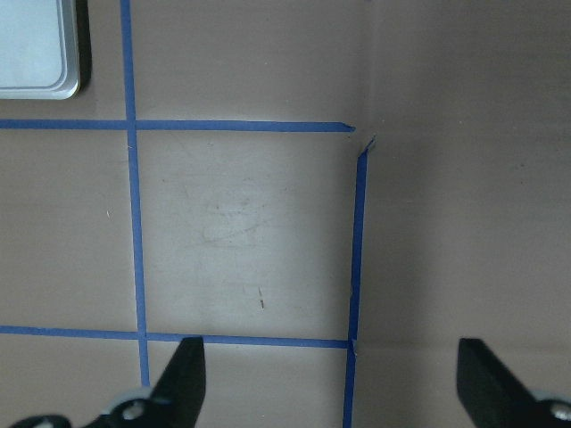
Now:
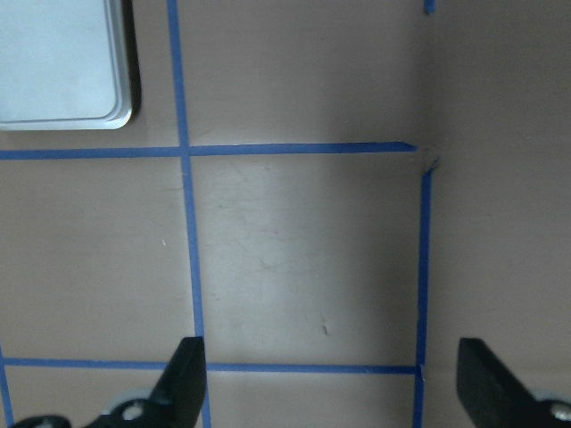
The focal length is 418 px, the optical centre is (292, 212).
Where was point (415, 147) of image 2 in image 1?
[352, 128]
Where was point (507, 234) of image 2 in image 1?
[435, 217]
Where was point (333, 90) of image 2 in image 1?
[274, 72]
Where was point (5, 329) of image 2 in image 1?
out of view
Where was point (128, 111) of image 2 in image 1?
[76, 82]
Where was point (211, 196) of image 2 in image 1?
[156, 169]
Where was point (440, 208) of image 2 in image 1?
[373, 189]
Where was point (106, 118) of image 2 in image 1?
[53, 87]
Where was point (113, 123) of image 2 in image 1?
[61, 93]
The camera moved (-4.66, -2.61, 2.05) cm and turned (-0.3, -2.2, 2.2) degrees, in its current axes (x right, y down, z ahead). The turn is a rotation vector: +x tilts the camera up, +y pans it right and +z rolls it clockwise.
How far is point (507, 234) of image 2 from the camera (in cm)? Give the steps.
Same point in image 1: (435, 217)
Lens distortion: small
Corrected for the turn = (435, 217) rotated by (0.3, 2.2, -2.2) degrees = (453, 209)
Disparity in x = 453 - 507 = -54 px
Pixels from centre = 453 - 292 = 161 px
Depth = (focal length * move right - pixels from centre * move ahead) / disparity = (418 * (-4.66) - 161 * 2.05) / (-54) = (-1947.88 - 330.05) / (-54) = -2277.93 / (-54) = 42.2 cm
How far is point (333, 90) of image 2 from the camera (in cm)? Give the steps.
Same point in image 1: (274, 72)
Lens distortion: small
Corrected for the turn = (274, 72) rotated by (0.3, 2.2, -2.2) degrees = (285, 70)
Disparity in x = 285 - 333 = -48 px
Pixels from centre = 285 - 292 = -7 px
Depth = (focal length * move right - pixels from centre * move ahead) / disparity = (418 * (-4.66) - (-7) * 2.05) / (-48) = (-1947.88 - (-14.35)) / (-48) = -1933.53 / (-48) = 40.3 cm
